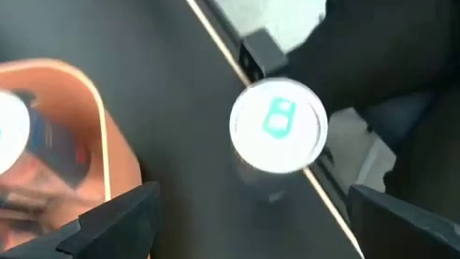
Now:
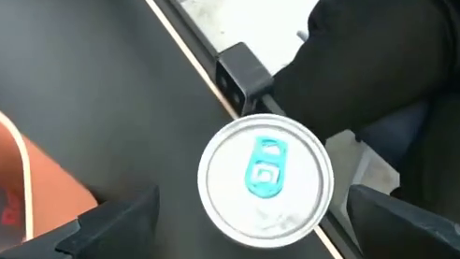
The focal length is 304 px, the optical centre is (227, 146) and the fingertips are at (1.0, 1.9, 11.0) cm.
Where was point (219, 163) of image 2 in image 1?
[245, 113]
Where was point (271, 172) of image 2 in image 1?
[283, 120]
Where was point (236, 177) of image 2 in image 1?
[257, 122]
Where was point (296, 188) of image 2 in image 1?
[301, 131]
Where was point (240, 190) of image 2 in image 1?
[260, 131]
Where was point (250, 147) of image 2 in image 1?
[268, 103]
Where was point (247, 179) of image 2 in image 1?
[265, 124]
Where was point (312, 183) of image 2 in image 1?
[312, 129]
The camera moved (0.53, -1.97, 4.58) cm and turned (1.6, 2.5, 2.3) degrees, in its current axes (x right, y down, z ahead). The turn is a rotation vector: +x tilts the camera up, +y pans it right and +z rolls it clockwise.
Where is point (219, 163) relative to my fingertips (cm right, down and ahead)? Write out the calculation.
Same point in image 1: (245, 113)
Lens distortion: small
Corrected for the turn = (245, 113) rotated by (-1.6, -2.5, -2.3) degrees = (231, 121)
Parallax in y = 121 − 163 = -42 px
Pixels from centre = 121 − 146 = -25 px
Depth = (focal length × move down − pixels from centre × move ahead) ÷ parallax = (304 × (-1.97) − (-25) × 4.58) ÷ (-42) = (-598.88 − (-114.5)) ÷ (-42) = -484.38 ÷ (-42) = 11.5 cm
Right of the camera = (x − centre x) × depth ÷ focal length = (219 − 227) × 11.5 ÷ 304 = -0.3 cm
Down from the camera = (y − centre y) × depth ÷ focal length = (163 − 146) × 11.5 ÷ 304 = 0.6 cm
From the fingertips = (right, down, depth) − fingertips = (-0.3, 0.6, 11.5) − (1.0, 1.9, 11.0) = (-1.3, -1.3, 0.5) cm
Between the fingers? maybe
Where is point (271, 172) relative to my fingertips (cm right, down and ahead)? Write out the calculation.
Same point in image 1: (283, 120)
Lens distortion: small
Corrected for the turn = (283, 120) rotated by (-1.6, -2.5, -2.3) degrees = (268, 127)
Parallax in y = 127 − 172 = -45 px
Pixels from centre = 127 − 146 = -19 px
Depth = (focal length × move down − pixels from centre × move ahead) ÷ parallax = (304 × (-1.97) − (-19) × 4.58) ÷ (-45) = (-598.88 − (-87.02)) ÷ (-45) = -511.86 ÷ (-45) = 11.4 cm
Right of the camera = (x − centre x) × depth ÷ focal length = (271 − 227) × 11.4 ÷ 304 = 1.7 cm
Down from the camera = (y − centre y) × depth ÷ focal length = (172 − 146) × 11.4 ÷ 304 = 1.0 cm
From the fingertips = (right, down, depth) − fingertips = (1.7, 1.0, 11.4) − (1.0, 1.9, 11.0) = (0.7, -0.9, 0.4) cm
Between the fingers? maybe
